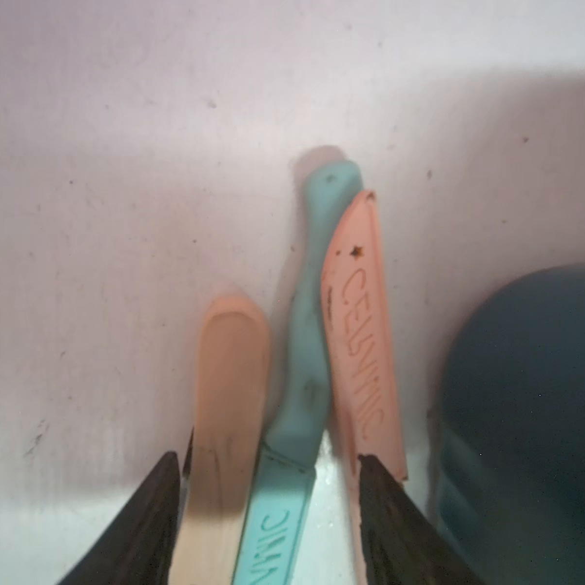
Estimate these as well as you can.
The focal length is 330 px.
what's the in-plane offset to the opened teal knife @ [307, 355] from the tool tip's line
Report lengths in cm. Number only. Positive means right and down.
[1.3, -2.7]
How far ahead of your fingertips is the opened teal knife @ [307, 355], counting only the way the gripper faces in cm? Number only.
1.7
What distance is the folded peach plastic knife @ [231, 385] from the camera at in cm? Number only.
9.7
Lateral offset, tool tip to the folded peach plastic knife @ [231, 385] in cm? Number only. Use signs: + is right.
-1.0
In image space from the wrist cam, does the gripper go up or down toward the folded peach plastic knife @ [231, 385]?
up
